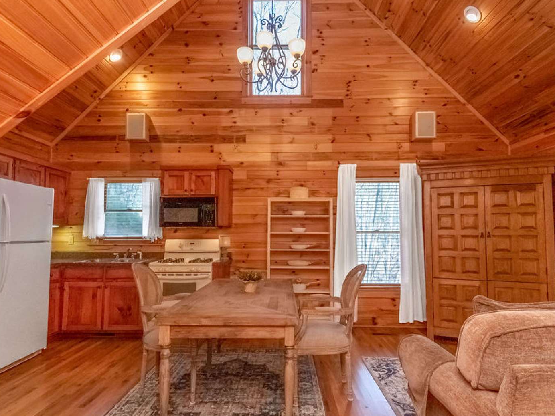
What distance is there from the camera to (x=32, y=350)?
3.49 m

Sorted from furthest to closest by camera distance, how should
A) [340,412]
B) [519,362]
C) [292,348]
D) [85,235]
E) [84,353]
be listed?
[85,235]
[84,353]
[340,412]
[292,348]
[519,362]

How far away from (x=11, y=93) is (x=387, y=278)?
15.1ft

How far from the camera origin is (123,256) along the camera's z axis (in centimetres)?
489

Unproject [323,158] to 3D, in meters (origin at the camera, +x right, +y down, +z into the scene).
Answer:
(0.66, -0.70, 5.08)

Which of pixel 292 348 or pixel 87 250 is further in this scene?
pixel 87 250

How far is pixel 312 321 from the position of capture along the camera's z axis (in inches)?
125

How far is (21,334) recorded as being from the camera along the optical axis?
10.9ft

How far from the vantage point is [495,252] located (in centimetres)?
396

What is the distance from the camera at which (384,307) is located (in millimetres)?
4897

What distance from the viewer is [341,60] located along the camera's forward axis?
5.05 metres

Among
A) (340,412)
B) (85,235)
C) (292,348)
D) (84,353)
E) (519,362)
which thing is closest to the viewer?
(519,362)

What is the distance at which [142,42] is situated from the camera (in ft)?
15.8

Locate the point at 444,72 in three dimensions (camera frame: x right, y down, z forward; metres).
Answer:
(2.23, -1.81, 4.79)

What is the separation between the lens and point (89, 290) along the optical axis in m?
4.29

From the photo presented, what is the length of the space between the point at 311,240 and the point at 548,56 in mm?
3278

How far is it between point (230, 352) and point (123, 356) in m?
1.12

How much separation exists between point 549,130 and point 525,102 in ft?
1.47

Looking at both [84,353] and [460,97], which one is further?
[460,97]

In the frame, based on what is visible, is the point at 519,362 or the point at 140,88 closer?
the point at 519,362

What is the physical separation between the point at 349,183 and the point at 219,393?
10.5 feet

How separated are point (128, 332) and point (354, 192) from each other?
3438 mm

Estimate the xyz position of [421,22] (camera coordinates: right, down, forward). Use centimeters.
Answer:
(175, -226, 437)
